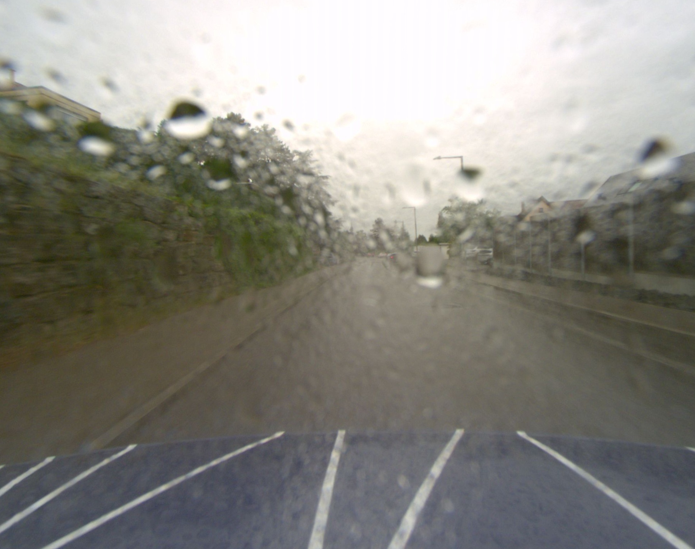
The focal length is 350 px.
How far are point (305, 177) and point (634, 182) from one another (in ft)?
121

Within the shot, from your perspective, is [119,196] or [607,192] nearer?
[119,196]

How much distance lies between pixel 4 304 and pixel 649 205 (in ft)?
48.4

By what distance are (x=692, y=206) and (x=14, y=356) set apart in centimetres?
1411

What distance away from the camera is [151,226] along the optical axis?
29.0 feet

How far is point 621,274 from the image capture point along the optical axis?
1159 cm

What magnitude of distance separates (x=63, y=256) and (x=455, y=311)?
28.0 feet

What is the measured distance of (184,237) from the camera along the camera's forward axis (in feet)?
34.4

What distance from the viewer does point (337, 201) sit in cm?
4816

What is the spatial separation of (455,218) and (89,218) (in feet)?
183

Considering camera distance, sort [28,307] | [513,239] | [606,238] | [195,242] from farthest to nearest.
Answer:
[513,239], [606,238], [195,242], [28,307]

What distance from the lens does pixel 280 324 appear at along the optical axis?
8.33 metres

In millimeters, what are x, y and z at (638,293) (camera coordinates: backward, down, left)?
(-10316, 533, -8427)

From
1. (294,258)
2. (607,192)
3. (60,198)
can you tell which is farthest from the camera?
(607,192)

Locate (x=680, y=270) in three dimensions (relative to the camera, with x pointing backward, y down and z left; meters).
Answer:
(-9.43, -0.13, -8.83)

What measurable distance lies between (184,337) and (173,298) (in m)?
2.51

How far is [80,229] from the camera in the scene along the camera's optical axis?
20.9 feet

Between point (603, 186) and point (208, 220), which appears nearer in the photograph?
point (208, 220)

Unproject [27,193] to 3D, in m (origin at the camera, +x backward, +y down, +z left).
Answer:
(-5.52, -1.32, 5.21)

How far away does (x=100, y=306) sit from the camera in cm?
624

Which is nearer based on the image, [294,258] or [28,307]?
[28,307]

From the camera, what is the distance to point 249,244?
14960mm

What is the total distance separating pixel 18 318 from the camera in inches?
193
